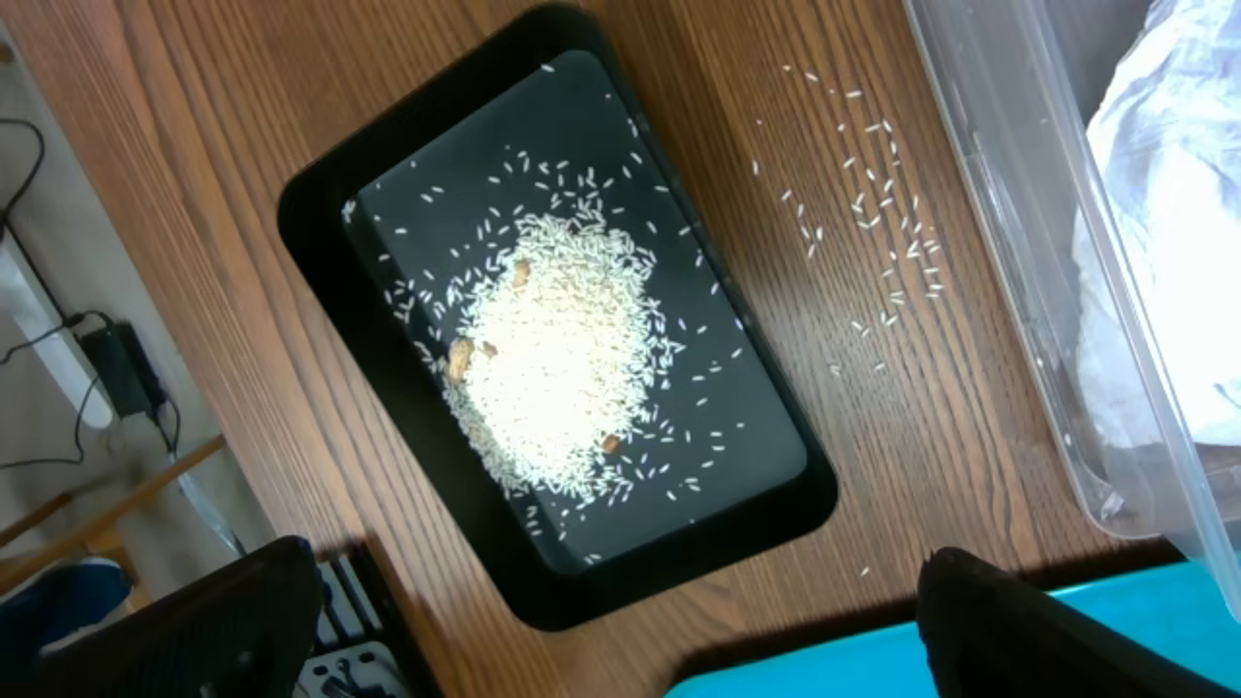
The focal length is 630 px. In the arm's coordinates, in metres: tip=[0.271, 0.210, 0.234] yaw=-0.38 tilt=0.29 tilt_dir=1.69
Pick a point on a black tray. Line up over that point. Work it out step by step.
Black tray: pixel (532, 99)
Spot straight below the gripper: (686, 322)
Offset right in the picture ≈ -0.080 m
Offset up in the picture ≈ 0.111 m
Picture right, in the arm's axes = (cos(yaw), sin(yaw)) = (cos(-0.38), sin(-0.38)) = (0.929, -0.371)
Picture up, in the arm's axes = (-sin(yaw), cos(yaw)) = (0.371, 0.929)
Move = offset right · picture right + offset up · picture up = -0.080 · (0.929, -0.371) + 0.111 · (0.371, 0.929) = (-0.033, 0.133) m
Goal = tip + move = (0.271, 0.210) + (-0.033, 0.133) = (0.238, 0.343) m
Length of the move = √((-0.033)² + 0.133²) = 0.137 m
Already lined up (within 0.02 m)? 0.137 ≥ 0.02, so no
